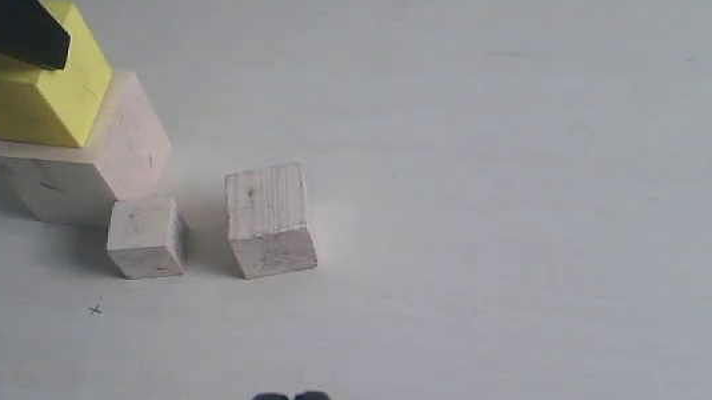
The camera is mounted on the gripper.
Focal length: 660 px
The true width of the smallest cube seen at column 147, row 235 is 53 mm.
